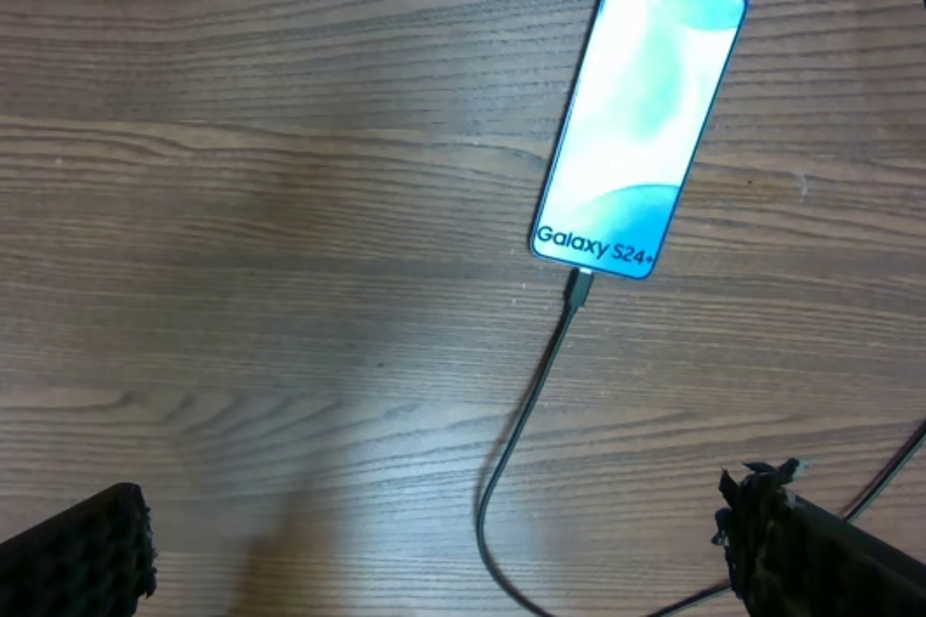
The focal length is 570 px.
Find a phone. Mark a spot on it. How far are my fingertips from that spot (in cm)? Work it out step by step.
Where the fingertips would meet: pixel (417, 515), depth ≈ 9.5 cm
Phone: pixel (660, 40), depth ≈ 29.4 cm
Forward = object depth - fingertip depth = 29.4 - 9.5 = 19.9 cm
Right of the fingertips ≈ 12.5 cm
Down from the fingertips ≈ -17.7 cm
Distance = √(forward² + right² + down²) = √(19.9² + 12.5² + (-17.7)²) = 29.4 cm
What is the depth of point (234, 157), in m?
0.315
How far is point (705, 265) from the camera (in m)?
0.340
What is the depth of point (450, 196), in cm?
32.4
